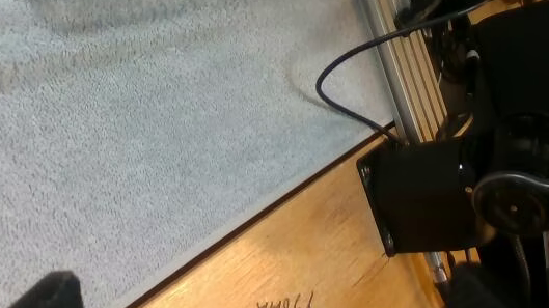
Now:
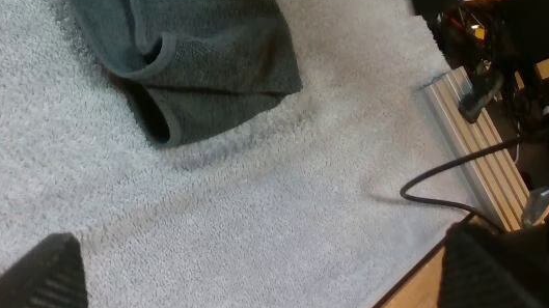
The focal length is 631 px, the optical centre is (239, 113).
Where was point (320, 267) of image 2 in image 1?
[239, 148]
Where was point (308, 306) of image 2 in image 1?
[223, 183]
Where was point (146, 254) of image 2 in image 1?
[60, 104]
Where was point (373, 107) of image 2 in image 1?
[312, 3]
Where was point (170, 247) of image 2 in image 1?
[87, 101]
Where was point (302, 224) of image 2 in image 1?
[227, 104]
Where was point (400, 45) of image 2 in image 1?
out of view
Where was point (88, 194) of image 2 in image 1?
[1, 30]
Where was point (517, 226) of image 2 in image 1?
[431, 141]
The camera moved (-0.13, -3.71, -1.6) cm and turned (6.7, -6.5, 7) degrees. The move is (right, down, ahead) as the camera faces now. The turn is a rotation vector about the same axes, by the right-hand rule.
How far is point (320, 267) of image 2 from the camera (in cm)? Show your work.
In image 1: (239, 148)
Lens distortion: small
Corrected for the turn = (239, 148) rotated by (-6.7, 6.5, -7) degrees = (320, 219)
Disparity in y = 219 - 267 = -48 px
Pixels from centre = 219 - 113 = 106 px
Depth = (focal length * move down - pixels from centre * move ahead) / disparity = (631 * (-3.71) - 106 * (-1.6)) / (-48) = (-2341.01 - (-169.6)) / (-48) = -2171.41 / (-48) = 45.2 cm
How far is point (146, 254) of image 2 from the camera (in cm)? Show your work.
In image 1: (60, 104)
Lens distortion: small
Corrected for the turn = (60, 104) rotated by (-6.7, 6.5, -7) degrees = (139, 194)
Disparity in y = 194 - 254 = -60 px
Pixels from centre = 194 - 113 = 81 px
Depth = (focal length * move down - pixels from centre * move ahead) / disparity = (631 * (-3.71) - 81 * (-1.6)) / (-60) = (-2341.01 - (-129.6)) / (-60) = -2211.41 / (-60) = 36.9 cm
